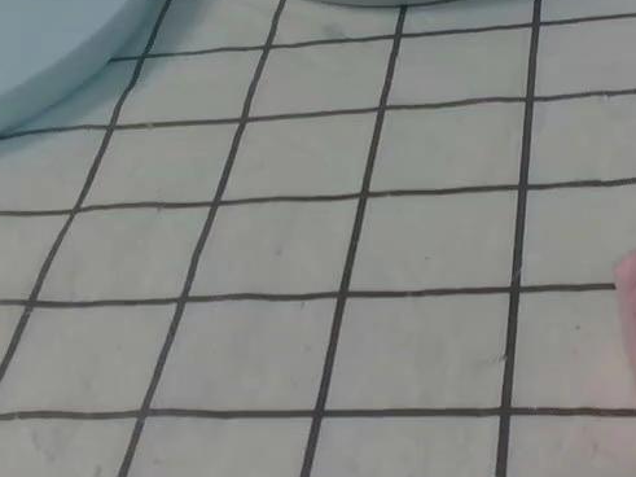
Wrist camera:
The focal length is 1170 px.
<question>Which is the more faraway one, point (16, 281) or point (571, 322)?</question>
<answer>point (16, 281)</answer>
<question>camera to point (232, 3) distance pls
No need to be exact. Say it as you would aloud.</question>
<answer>forty-five centimetres</answer>
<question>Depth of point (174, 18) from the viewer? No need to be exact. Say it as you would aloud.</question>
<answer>forty-five centimetres</answer>
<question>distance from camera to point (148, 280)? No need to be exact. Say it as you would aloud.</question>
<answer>thirty-five centimetres</answer>
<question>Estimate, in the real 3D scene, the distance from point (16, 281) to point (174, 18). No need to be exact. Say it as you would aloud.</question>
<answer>thirteen centimetres</answer>
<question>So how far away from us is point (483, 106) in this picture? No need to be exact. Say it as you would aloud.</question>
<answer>thirty-seven centimetres</answer>
